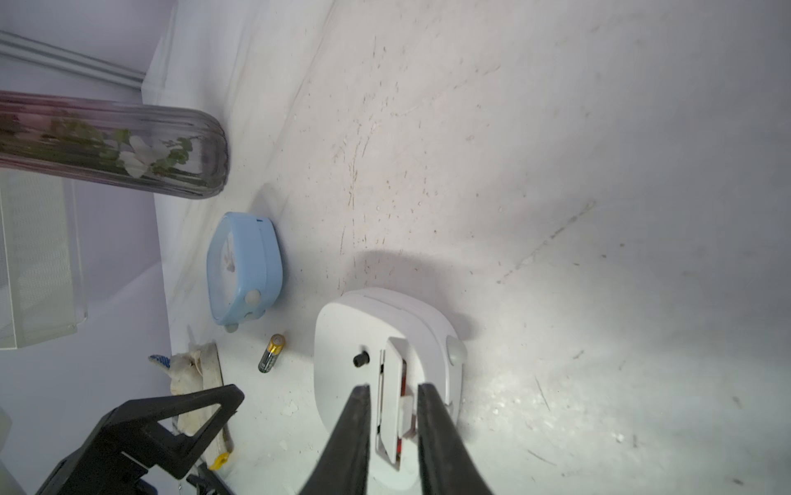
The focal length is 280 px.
**Question:** Along the approach axis only, how far from the fingertips to the blue alarm clock?
**Answer:** 14.5cm

**Question:** Along the line the hand is pointing, how far ahead of the fingertips does the battery lie?
**Answer:** 14.6cm

**Question:** Where does the battery sit, left or right, with respect to the gripper?
**Answer:** left

**Question:** sideways move needed to align with the blue alarm clock?
**Answer:** left 12.9cm

